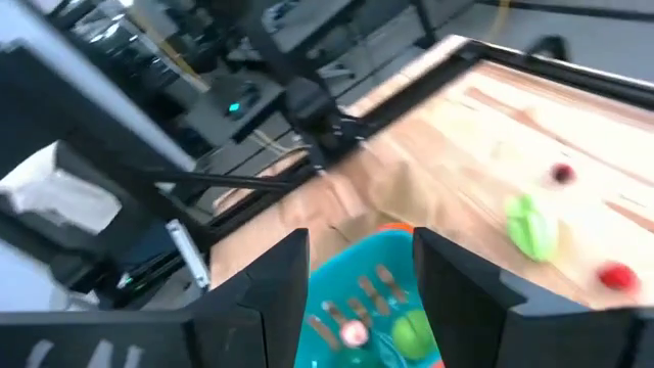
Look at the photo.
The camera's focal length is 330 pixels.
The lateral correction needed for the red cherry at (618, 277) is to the right.
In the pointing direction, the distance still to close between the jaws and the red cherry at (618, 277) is 15.9 cm.
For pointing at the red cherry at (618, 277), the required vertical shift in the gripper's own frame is down.
